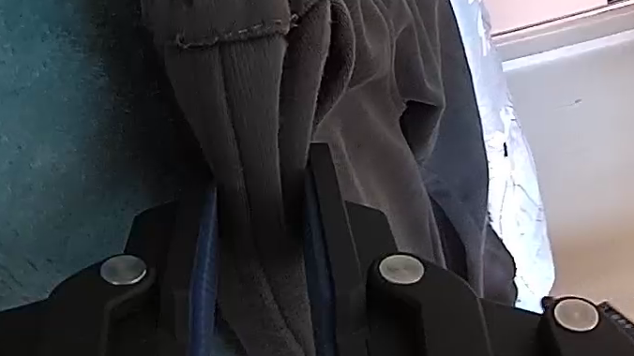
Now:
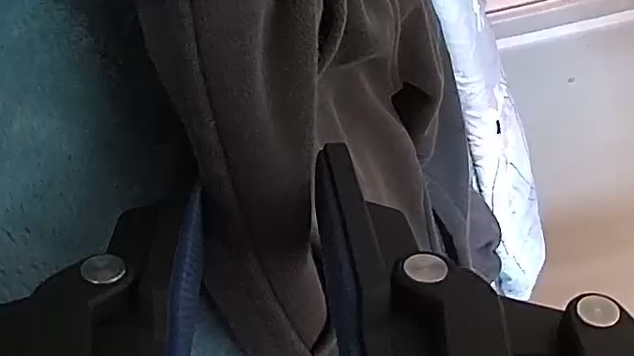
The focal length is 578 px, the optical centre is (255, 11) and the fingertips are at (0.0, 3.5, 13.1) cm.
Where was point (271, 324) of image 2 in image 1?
[282, 349]
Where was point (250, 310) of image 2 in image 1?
[262, 336]
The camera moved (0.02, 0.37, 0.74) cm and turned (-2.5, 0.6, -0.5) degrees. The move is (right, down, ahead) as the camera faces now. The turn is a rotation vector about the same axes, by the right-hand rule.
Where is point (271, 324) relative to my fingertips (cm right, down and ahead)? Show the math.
Same point in image 1: (282, 349)
Lens distortion: too large to triangulate
Depth by eye: about 13.9 cm
Right of the camera: about 0.4 cm
Down from the camera: about 8.4 cm
Offset = (right, down, depth) - fingertips = (0.4, 8.4, 13.9) - (0.0, 3.5, 13.1) = (0.4, 4.9, 0.8) cm
If I closed now, would that point be between the fingertips? no
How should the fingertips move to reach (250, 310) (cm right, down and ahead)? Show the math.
Same point in image 1: (262, 336)
Lens distortion: too large to triangulate
Depth by eye: about 13.8 cm
Right of the camera: about -0.1 cm
Down from the camera: about 7.9 cm
Offset = (right, down, depth) - fingertips = (-0.1, 7.9, 13.8) - (0.0, 3.5, 13.1) = (-0.1, 4.4, 0.7) cm
If I closed now, would that point be between the fingertips? no
